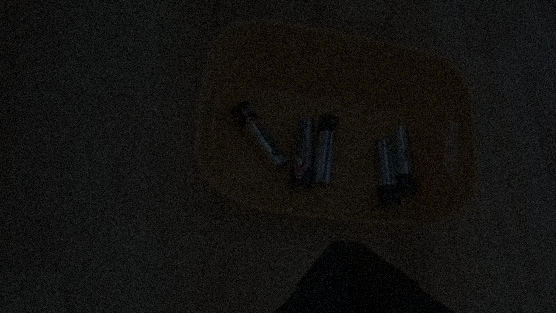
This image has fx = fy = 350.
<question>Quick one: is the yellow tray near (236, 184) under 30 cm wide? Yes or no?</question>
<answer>yes</answer>
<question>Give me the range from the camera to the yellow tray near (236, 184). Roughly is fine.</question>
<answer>23 cm</answer>
